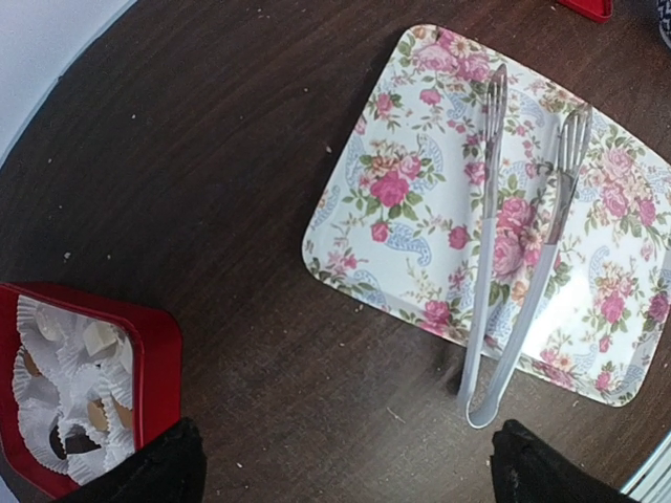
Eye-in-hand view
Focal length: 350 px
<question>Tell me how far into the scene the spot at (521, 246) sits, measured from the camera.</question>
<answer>That's 9in.</answer>
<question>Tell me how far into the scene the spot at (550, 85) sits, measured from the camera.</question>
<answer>That's 9in.</answer>
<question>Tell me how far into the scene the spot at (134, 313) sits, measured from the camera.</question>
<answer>That's 8in.</answer>
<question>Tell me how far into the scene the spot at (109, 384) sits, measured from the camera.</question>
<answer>That's 9in.</answer>
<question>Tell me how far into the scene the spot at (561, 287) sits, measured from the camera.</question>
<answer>That's 9in.</answer>
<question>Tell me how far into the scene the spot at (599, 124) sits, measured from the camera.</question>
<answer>That's 9in.</answer>
